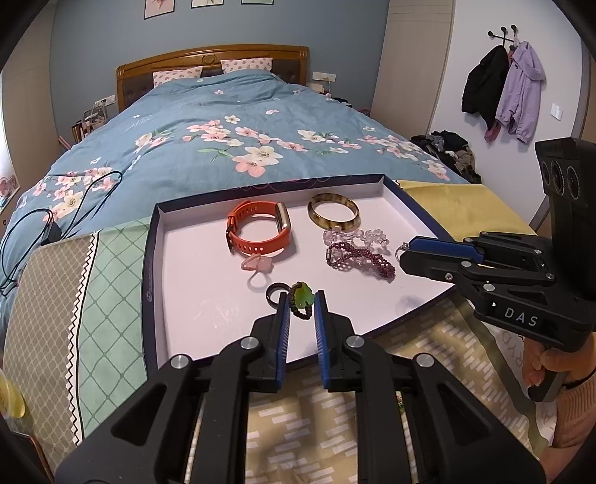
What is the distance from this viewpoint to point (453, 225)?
29.2cm

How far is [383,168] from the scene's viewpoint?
0.582 meters

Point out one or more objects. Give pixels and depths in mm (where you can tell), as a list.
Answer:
- blue floral duvet (231, 141): 535 mm
- black cable (50, 218)
- orange watch (257, 231): 237 mm
- clear bead bracelet (357, 236)
- black ring (275, 292)
- dark-rimmed white tray (156, 260): 180 mm

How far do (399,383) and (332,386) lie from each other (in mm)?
24

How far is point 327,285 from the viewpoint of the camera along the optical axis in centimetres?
19.8

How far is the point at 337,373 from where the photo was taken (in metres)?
0.068

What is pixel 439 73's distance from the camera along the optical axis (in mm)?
1286

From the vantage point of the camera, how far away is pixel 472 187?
0.412m

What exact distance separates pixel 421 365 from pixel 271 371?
5.2 cm

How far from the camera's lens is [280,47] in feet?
5.034

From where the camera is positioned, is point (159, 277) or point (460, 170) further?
point (460, 170)

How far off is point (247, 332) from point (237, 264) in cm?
6.7

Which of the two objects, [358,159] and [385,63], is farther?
[385,63]

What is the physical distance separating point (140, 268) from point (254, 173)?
31.4cm

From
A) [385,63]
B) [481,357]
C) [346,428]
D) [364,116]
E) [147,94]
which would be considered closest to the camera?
[346,428]

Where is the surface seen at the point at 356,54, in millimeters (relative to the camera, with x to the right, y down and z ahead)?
(594, -1965, 1787)

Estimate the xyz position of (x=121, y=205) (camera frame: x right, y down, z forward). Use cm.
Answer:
(-34.2, -6.6, 33.5)

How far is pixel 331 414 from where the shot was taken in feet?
0.391
